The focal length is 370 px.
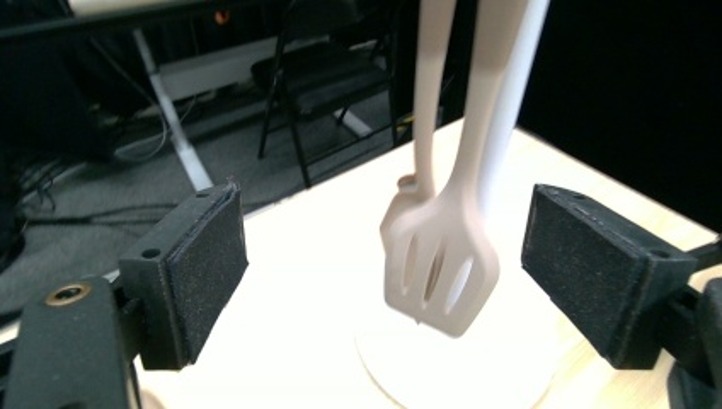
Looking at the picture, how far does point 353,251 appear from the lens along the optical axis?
1.551 feet

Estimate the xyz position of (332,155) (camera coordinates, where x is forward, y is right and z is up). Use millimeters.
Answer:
(1645, -123, 217)

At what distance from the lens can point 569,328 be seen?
15.49 inches

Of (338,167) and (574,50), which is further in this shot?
(338,167)

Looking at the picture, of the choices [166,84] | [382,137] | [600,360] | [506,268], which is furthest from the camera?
[382,137]

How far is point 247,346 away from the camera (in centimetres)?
38.4

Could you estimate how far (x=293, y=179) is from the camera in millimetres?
1547

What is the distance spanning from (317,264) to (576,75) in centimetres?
127.2

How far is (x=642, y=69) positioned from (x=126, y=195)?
6.132 feet

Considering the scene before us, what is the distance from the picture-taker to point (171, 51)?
5.182 feet

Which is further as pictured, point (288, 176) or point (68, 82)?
point (288, 176)

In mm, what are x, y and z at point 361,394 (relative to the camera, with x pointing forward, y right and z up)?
(349, 1, -180)

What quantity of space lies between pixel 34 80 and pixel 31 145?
0.40 metres

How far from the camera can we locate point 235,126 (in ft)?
6.03

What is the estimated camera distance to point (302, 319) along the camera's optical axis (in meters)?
0.41

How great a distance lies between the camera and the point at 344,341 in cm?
38.7

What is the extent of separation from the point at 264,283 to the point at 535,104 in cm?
141.8

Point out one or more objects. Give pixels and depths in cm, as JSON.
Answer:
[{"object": "spatula", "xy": [438, 273], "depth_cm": 25.6}]
